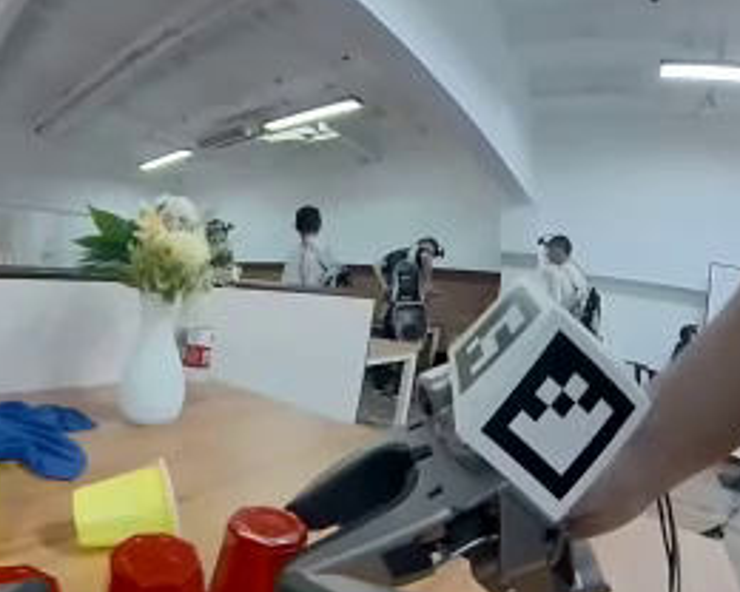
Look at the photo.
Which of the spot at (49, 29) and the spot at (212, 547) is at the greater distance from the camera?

The spot at (49, 29)

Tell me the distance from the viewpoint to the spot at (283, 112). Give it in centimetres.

Approximately 473.9 cm

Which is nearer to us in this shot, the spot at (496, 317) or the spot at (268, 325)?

The spot at (496, 317)

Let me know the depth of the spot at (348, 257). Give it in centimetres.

Approximately 532.0 cm

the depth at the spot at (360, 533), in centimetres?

Approximately 19.9 cm

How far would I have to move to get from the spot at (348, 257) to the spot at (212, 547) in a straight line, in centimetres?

Approximately 506.8 cm

